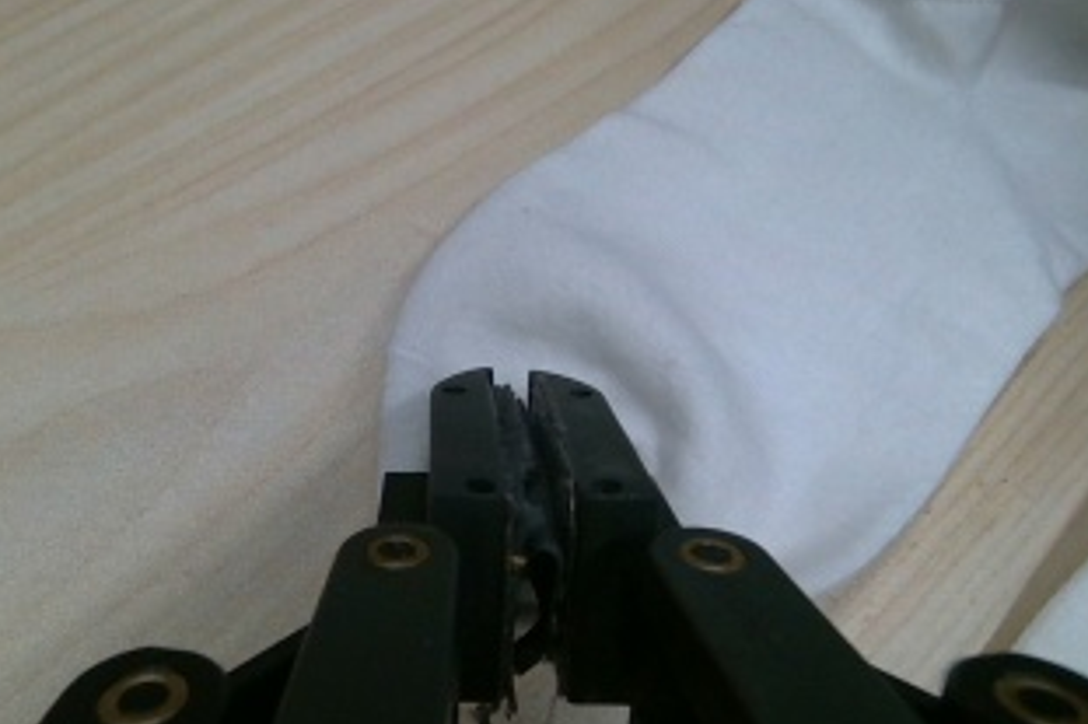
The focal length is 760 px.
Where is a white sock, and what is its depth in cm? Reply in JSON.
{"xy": [795, 250], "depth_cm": 13.6}
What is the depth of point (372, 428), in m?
0.117
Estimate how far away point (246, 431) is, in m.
0.115
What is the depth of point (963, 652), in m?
0.112
